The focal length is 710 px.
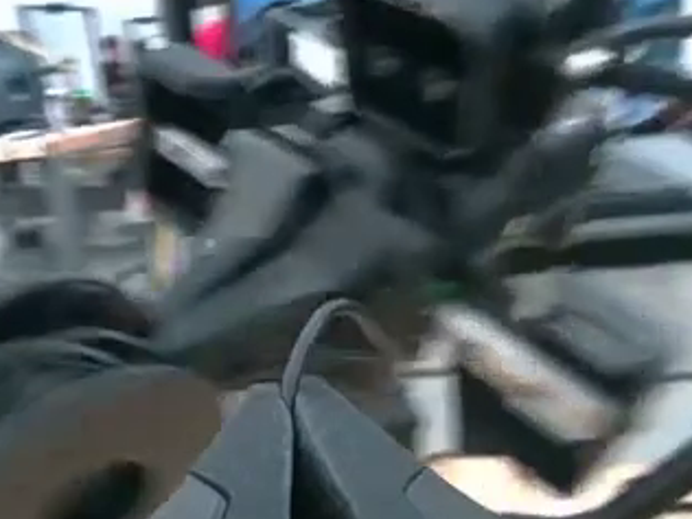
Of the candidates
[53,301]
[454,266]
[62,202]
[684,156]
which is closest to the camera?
[53,301]

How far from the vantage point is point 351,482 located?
0.07 metres

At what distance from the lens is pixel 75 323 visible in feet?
0.58

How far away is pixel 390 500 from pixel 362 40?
158 mm

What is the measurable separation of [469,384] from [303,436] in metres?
0.13

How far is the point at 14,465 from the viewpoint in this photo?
14.7 centimetres

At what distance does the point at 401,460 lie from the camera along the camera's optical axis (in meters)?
0.08

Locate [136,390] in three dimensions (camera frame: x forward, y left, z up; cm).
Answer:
(15.8, 4.8, -3.0)

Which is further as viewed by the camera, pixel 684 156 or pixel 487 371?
pixel 684 156

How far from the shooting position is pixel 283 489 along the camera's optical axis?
6.9 centimetres

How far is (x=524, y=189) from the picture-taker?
8.93 inches

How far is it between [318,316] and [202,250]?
0.04 m

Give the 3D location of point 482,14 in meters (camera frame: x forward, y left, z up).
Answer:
(0.186, -0.033, 0.060)

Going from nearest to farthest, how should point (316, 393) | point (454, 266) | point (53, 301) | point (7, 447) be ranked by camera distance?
point (316, 393) → point (7, 447) → point (53, 301) → point (454, 266)

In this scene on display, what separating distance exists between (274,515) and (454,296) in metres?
0.15

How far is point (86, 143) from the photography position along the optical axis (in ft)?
8.74

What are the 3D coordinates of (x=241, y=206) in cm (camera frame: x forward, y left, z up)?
(20.3, 3.0, 1.5)

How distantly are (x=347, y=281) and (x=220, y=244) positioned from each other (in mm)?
38

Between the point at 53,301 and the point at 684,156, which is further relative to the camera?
the point at 684,156

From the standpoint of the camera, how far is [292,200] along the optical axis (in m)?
0.20

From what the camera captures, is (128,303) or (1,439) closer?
(1,439)

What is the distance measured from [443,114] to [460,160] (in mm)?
15

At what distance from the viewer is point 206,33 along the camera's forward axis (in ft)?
3.00
